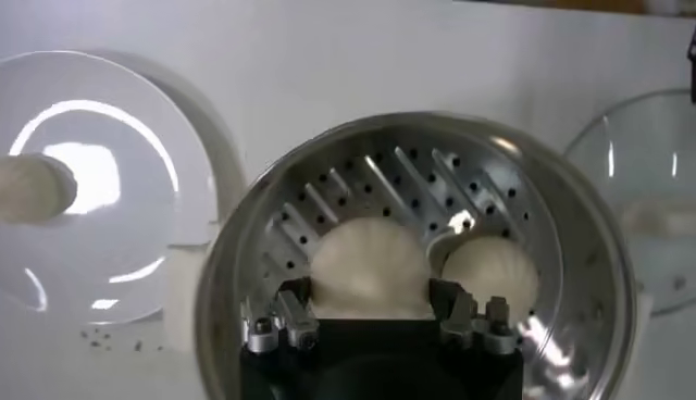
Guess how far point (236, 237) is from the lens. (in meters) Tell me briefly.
Looking through the camera, point (236, 237) is about 0.274 m away.
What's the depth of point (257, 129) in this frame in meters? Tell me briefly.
The z-distance from the camera to point (257, 129) is 0.419 m.
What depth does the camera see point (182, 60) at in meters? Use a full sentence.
As far as I can tell, point (182, 60) is 0.401 m from the camera.
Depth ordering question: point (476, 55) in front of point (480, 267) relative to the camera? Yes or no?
no
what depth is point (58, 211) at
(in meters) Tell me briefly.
The z-distance from the camera to point (58, 211) is 0.432 m.
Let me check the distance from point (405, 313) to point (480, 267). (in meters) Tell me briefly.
distance from point (405, 313) to point (480, 267) is roughly 0.087 m
